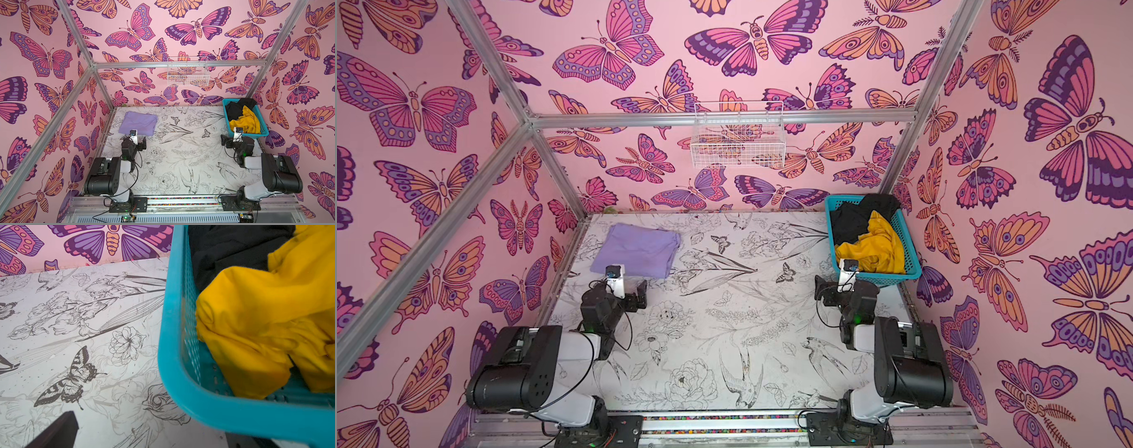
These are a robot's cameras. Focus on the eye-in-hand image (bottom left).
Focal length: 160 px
Please report the left/right offset of the crumpled mustard-yellow t-shirt at [283, 313] from the gripper. (Unit: centimeters) Count right as positive.
Answer: +9.7
Could you estimate how far the black t-shirt at [233, 237] is from the fingertips of the gripper? (Unit: centimeters)
Answer: 21.0
In the end effector frame, what up/down move lines me up with the crumpled mustard-yellow t-shirt at [283, 313]? (Unit: centimeters) Count down as positive.
Answer: -4.5
